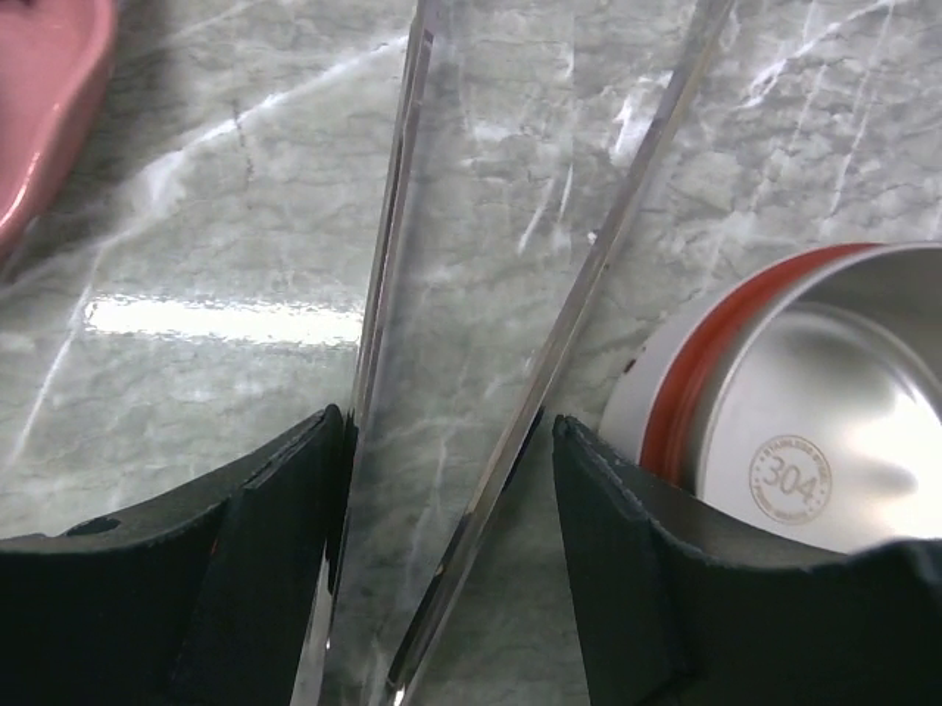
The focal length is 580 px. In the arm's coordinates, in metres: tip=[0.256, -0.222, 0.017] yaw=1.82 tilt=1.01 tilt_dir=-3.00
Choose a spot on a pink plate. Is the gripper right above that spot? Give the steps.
Pink plate: pixel (56, 43)
Where the gripper would land: (442, 425)
Gap right in the picture ≈ -0.103 m
Gap up in the picture ≈ 0.095 m
Picture right, in the arm's axes = (cos(yaw), sin(yaw)) = (cos(1.82), sin(1.82)) = (-0.247, 0.969)
Picture up, in the arm's axes = (-sin(yaw), cos(yaw)) = (-0.969, -0.247)
Move = gap right * picture right + gap up * picture up = -0.103 * (-0.247, 0.969) + 0.095 * (-0.969, -0.247) = (-0.067, -0.123) m
Target = tip + move = (0.256, -0.222) + (-0.067, -0.123) = (0.189, -0.345) m
Length of the move = sqrt((-0.067)^2 + (-0.123)^2) = 0.140 m
Lined up (within 0.02 m)? 0.140 >= 0.02, so no
